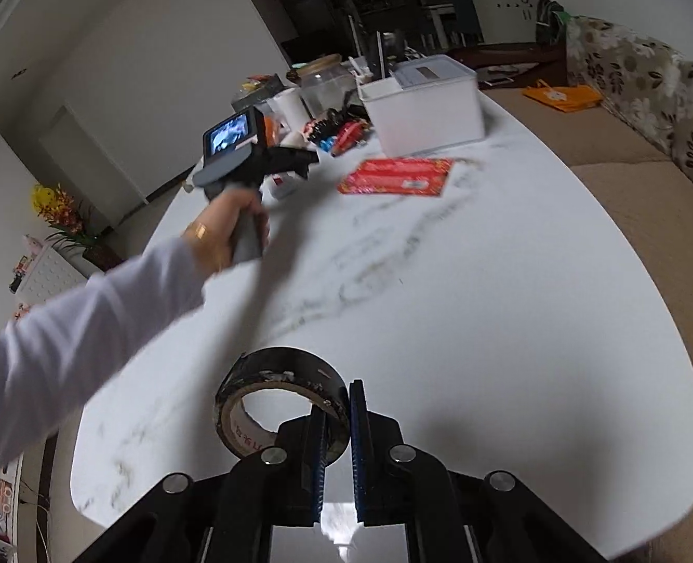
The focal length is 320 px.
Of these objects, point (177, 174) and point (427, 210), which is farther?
point (177, 174)

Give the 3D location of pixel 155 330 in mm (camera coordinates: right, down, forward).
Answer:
(-176, 41, 254)

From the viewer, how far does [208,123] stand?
297.3 centimetres

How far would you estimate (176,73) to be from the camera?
8.074 ft

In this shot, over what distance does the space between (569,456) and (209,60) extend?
363.4cm

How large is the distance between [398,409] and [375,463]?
171mm

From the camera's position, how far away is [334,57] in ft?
1.826

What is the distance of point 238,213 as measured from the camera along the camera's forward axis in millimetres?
322

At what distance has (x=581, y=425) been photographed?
0.543ft

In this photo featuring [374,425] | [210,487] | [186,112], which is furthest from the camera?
[186,112]

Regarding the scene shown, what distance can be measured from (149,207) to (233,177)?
157.77 inches

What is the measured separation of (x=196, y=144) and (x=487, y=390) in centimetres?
382.2

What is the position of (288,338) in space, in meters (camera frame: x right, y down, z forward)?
(-0.059, 0.057, 0.315)

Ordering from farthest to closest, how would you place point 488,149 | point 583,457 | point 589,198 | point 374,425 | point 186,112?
point 186,112, point 488,149, point 589,198, point 583,457, point 374,425

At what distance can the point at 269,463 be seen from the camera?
6.9 centimetres

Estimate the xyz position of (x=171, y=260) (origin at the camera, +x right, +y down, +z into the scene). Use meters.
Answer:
(-0.158, -0.023, 0.260)

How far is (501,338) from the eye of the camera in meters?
0.234

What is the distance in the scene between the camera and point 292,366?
0.105m

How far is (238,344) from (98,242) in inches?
115.45

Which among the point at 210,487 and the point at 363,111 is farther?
the point at 363,111

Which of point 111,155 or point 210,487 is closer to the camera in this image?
point 210,487

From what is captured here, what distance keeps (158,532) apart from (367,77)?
609mm

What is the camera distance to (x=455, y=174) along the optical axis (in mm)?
386
